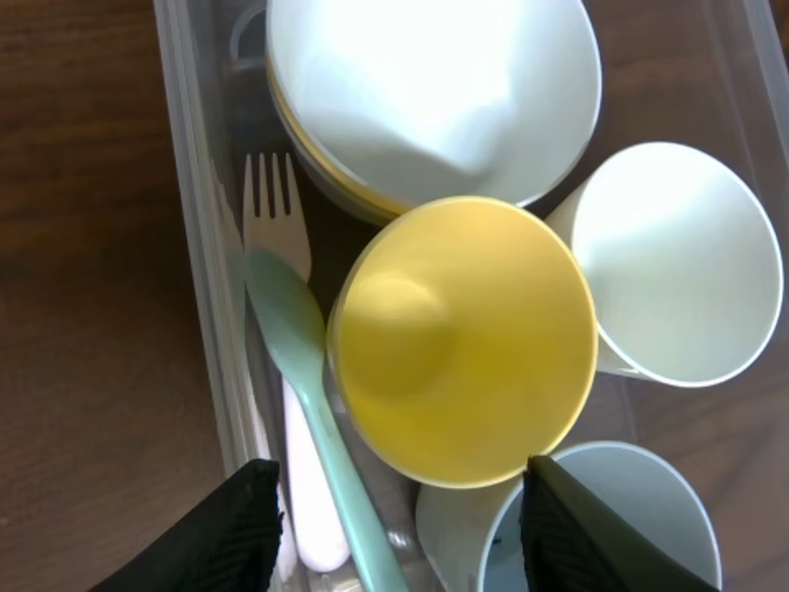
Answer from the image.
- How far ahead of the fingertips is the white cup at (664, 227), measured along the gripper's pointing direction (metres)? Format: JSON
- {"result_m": 0.120}
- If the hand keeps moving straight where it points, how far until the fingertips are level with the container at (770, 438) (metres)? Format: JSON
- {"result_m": 0.143}
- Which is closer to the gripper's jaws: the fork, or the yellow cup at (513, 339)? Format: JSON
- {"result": "yellow cup"}
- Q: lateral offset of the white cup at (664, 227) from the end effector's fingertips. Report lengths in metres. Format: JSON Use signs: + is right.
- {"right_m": 0.104}
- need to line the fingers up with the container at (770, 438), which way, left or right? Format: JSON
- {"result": "right"}
